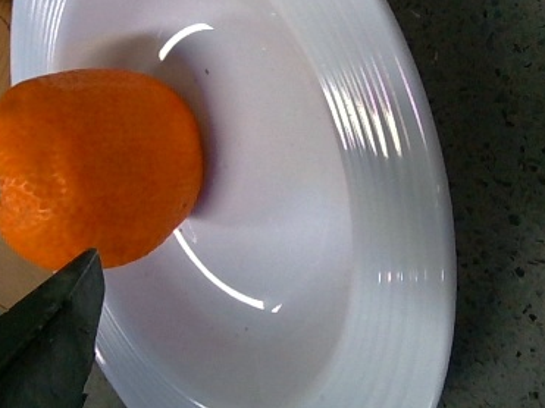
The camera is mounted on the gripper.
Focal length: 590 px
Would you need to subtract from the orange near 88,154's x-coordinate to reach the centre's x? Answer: No
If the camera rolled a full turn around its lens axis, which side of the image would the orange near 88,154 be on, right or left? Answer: Left
